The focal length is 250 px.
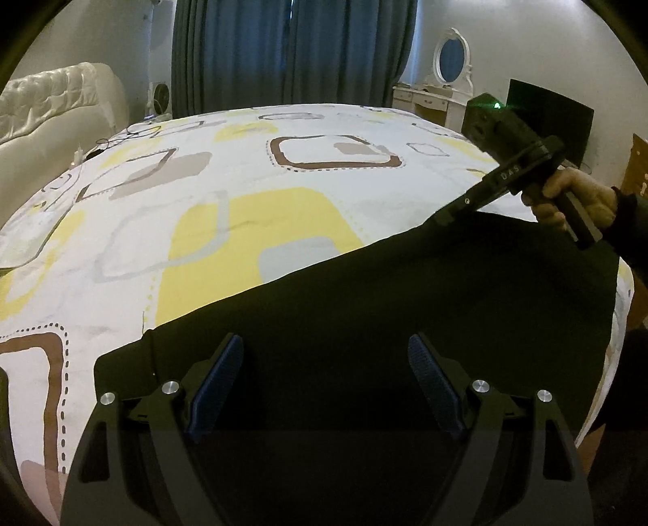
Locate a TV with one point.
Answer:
(551,117)

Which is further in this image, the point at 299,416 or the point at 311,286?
the point at 311,286

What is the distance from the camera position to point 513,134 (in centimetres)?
18.0

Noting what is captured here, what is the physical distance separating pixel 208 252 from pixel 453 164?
21.57 inches

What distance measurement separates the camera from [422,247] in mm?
196

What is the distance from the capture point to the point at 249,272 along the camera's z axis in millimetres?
186

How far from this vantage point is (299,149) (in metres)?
0.446

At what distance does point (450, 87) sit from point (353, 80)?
1192 mm

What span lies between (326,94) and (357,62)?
2.042 ft

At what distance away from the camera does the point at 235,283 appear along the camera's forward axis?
0.177m

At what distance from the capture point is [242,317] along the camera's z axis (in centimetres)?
13.7

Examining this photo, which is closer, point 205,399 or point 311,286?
point 205,399

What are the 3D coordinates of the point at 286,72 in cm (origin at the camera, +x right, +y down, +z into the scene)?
(-45.1, -227.1, 214.8)

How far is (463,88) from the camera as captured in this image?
1871 millimetres

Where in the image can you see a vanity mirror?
[452,61]

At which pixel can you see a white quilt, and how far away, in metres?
[251, 194], 0.286 metres

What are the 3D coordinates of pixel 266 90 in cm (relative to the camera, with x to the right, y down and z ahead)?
(-67.7, -206.1, 223.8)

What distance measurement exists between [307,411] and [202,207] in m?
0.251

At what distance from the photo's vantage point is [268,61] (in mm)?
2005

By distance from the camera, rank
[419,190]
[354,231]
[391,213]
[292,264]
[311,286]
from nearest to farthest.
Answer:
[311,286], [292,264], [354,231], [391,213], [419,190]
